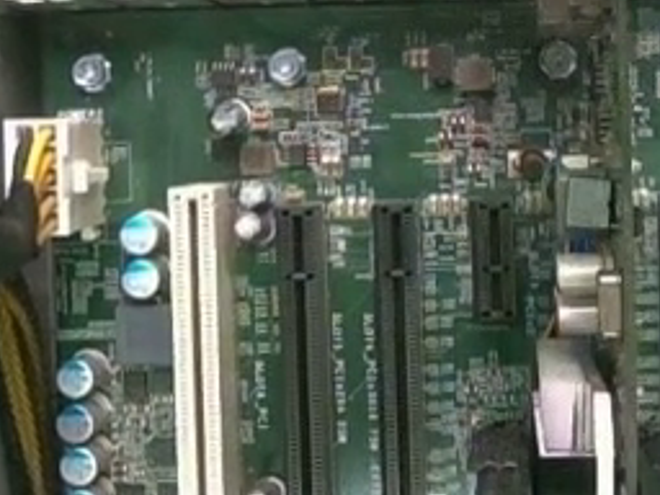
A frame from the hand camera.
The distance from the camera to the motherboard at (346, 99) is 220 millimeters.
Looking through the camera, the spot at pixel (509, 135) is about 215 millimeters away.
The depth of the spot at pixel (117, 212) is 230 millimeters.
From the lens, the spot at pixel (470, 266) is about 220 millimeters away.
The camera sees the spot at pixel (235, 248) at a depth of 224 millimeters.
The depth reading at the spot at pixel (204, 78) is 225 millimeters.
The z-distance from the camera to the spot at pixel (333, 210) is 223 millimeters.
